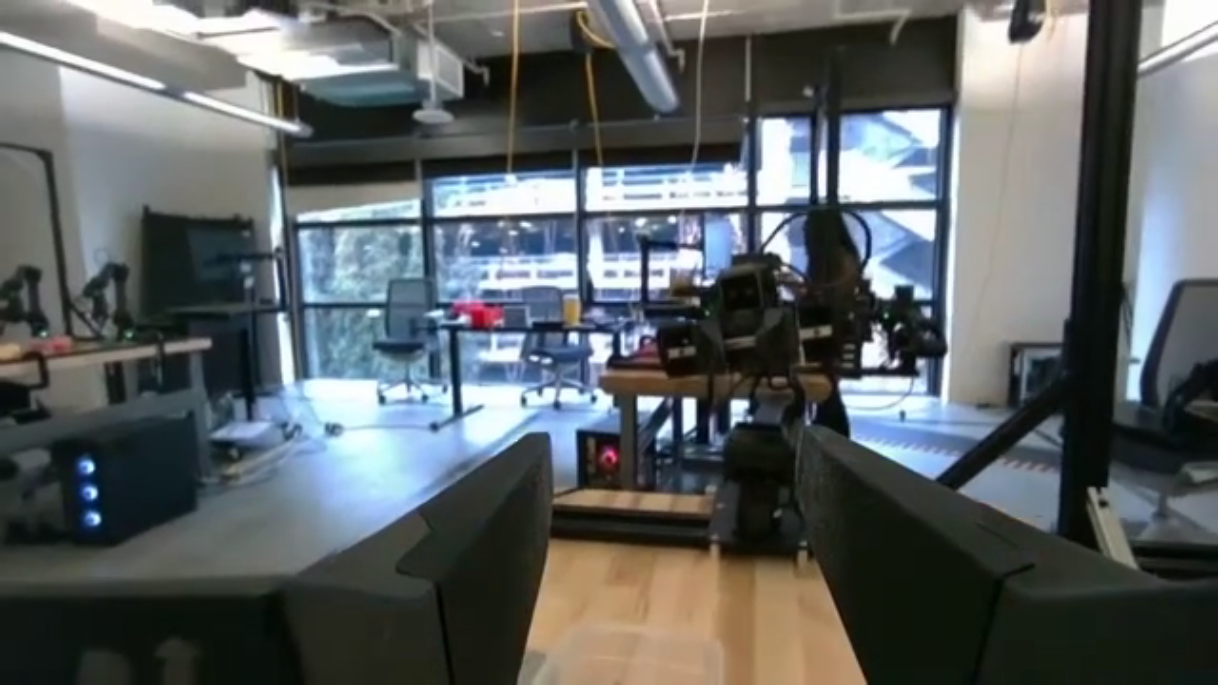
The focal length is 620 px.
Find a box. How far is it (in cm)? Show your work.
Position in the image: (606, 655)
Edges: (549, 654), (722, 654)
Size in pixels = 722 - 549 = 173 px
True size ≈ 16.2 cm
Depth = focal length × true size / size in pixels = 620 × 16.2 / 173 = 58.1 cm
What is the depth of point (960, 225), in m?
4.56
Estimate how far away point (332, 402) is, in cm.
483.4
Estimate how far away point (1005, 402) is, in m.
4.61
